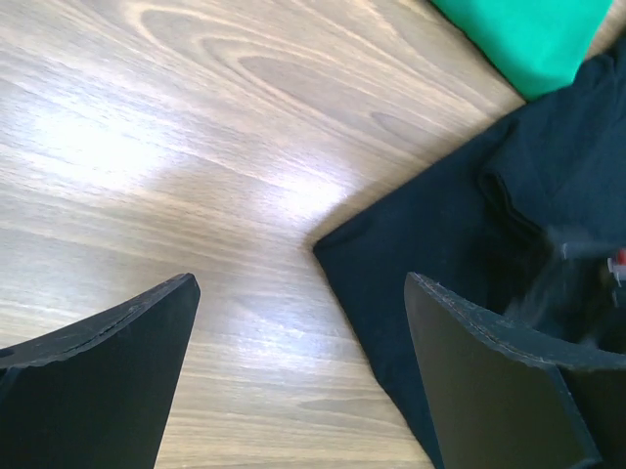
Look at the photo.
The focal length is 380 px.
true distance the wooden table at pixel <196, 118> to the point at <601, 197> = 365 mm.
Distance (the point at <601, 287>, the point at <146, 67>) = 266 mm.
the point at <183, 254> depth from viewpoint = 236 mm.
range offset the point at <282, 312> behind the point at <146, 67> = 50 mm.
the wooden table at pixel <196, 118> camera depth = 228 mm.
